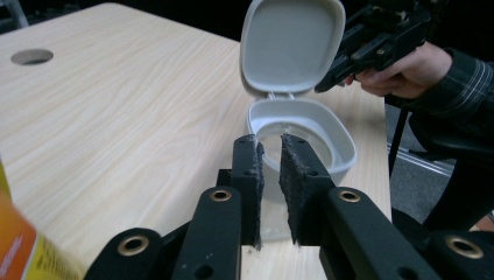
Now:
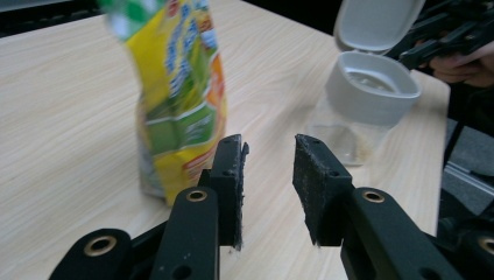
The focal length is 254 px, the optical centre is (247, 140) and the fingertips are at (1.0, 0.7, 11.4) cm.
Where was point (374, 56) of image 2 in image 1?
[295, 99]
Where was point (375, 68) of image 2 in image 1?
[299, 113]
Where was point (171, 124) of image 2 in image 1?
out of view
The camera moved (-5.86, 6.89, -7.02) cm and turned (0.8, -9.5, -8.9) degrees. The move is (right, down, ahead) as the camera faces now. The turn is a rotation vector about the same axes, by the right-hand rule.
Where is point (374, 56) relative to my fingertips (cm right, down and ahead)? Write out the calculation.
Same point in image 1: (295, 99)
Lens distortion: small
With the camera's turn undone = (295, 99) rotated by (-0.8, 9.5, 8.9) degrees = (346, 112)
Shift in y = 112 - 56 = 56 px
Pixels from centre = 112 - 140 = -28 px
Depth = (focal length × move down - pixels from centre × move ahead) / shift = (254 × 6.89 - (-28) × (-7.02)) / 56 = (1750.06 - 196.56) / 56 = 1553.5 / 56 = 27.7 cm
Right of the camera ≈ 14.0 cm
Down from the camera ≈ -9.2 cm
From the fingertips = (right, down, depth) - fingertips = (14.0, -9.2, 27.7) - (1.0, 0.7, 11.4) = (13.0, -9.9, 16.3) cm
Would the fingertips close on that exact spot? no
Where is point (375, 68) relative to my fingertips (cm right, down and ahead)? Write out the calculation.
Same point in image 1: (299, 113)
Lens distortion: small
With the camera's turn undone = (299, 113) rotated by (-0.8, 9.5, 8.9) degrees = (348, 127)
Shift in y = 127 - 68 = 59 px
Pixels from centre = 127 - 140 = -13 px
Depth = (focal length × move down - pixels from centre × move ahead) / shift = (254 × 6.89 - (-13) × (-7.02)) / 59 = (1750.06 - 91.26) / 59 = 1658.8 / 59 = 28.1 cm
Right of the camera ≈ 14.4 cm
Down from the camera ≈ -8.0 cm
From the fingertips = (right, down, depth) - fingertips = (14.4, -8.0, 28.1) - (1.0, 0.7, 11.4) = (13.4, -8.7, 16.7) cm
Would the fingertips close on that exact spot? no
